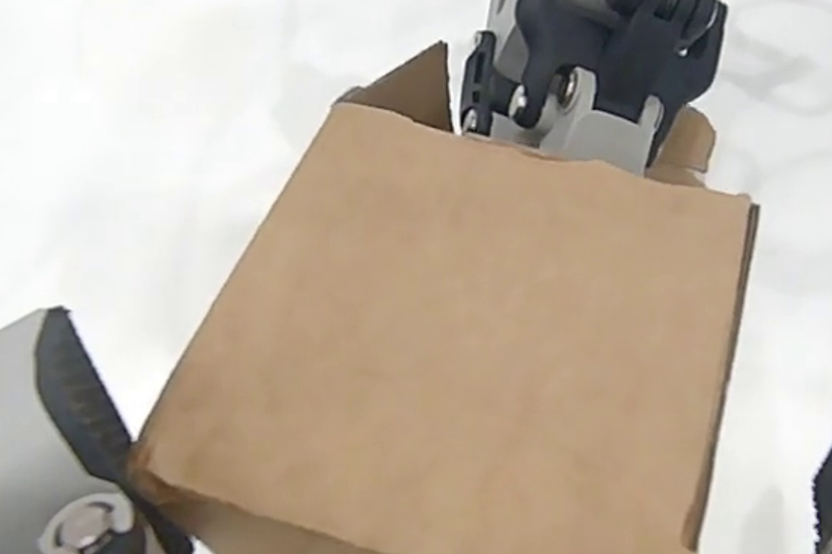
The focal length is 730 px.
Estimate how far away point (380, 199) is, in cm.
12.0
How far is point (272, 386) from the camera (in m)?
0.099
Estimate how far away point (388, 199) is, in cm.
12.0
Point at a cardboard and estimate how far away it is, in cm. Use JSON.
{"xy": [442, 410], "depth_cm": 9.7}
